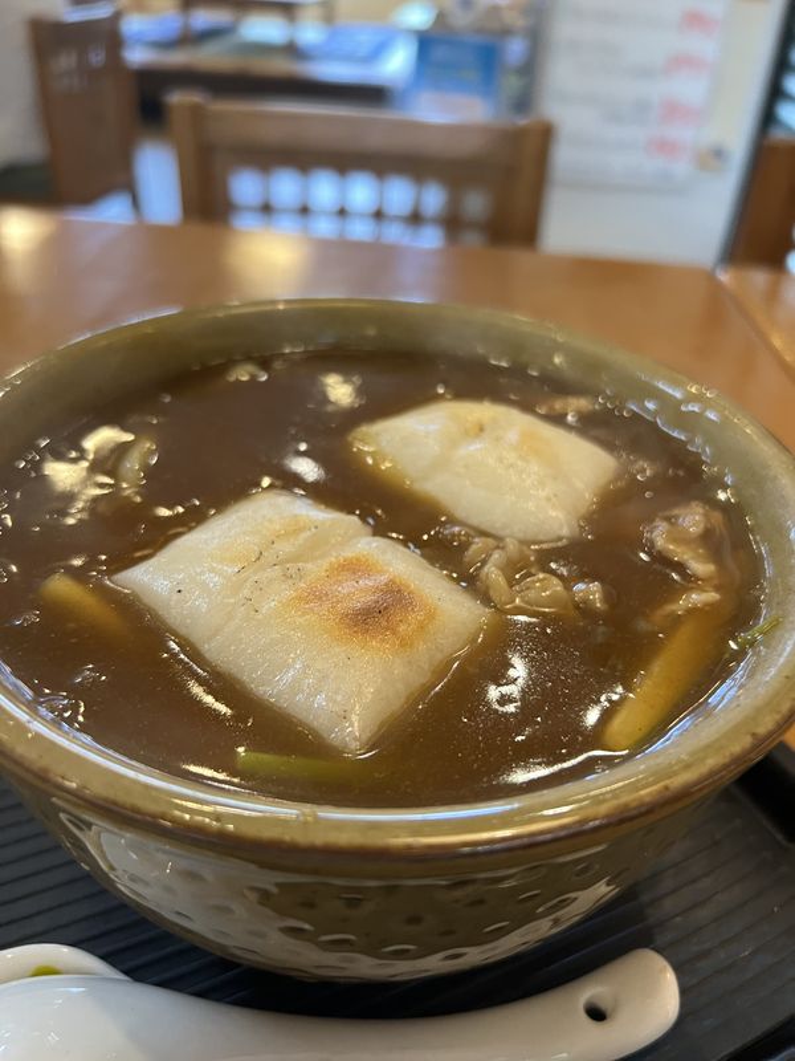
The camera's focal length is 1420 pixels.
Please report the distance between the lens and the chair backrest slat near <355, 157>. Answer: 1.53 m
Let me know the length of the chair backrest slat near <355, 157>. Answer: 0.40 m
